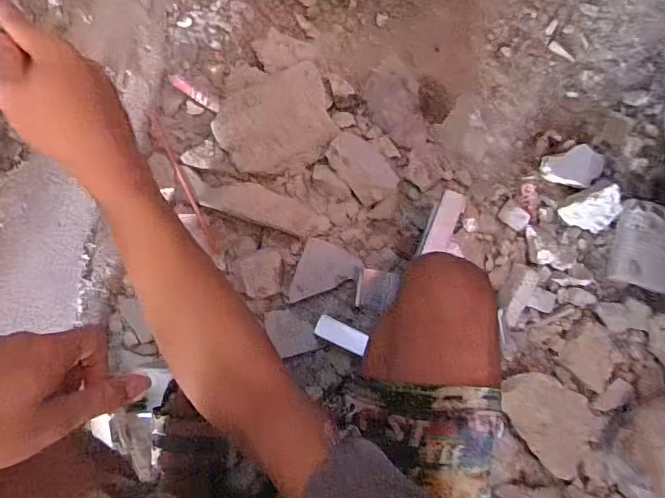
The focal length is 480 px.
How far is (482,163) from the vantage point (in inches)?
33.23

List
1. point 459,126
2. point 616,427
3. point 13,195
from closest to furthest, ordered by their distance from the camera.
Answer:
point 13,195, point 616,427, point 459,126

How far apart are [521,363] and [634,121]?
1.602 feet

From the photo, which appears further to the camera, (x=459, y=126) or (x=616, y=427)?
(x=459, y=126)

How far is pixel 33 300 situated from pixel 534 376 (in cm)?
70.1

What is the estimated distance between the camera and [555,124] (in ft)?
2.84

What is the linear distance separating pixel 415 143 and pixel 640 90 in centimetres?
46.9

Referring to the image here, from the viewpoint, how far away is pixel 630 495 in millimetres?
731

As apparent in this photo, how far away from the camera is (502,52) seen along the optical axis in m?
0.89

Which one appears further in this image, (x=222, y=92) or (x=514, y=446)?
(x=222, y=92)

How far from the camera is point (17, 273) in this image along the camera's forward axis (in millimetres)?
528

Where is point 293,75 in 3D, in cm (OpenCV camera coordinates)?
(-6.2, -28.0, 78.5)

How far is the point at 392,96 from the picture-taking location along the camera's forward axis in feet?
2.71

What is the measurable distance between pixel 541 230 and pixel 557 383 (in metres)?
0.25

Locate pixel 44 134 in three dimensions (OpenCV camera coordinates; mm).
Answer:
(-192, -76, 323)

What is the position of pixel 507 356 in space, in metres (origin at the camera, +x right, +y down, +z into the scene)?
(0.294, 0.181, 0.791)

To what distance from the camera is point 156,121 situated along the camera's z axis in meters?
0.80

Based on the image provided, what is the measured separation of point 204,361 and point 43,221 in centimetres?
33.1

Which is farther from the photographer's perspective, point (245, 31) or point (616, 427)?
point (245, 31)

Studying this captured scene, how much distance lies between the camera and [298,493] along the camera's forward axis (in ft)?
1.12

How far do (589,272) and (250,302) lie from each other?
57.1cm

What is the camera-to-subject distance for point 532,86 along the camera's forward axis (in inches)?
35.02

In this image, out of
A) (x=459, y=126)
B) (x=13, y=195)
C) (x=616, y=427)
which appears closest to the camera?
(x=13, y=195)
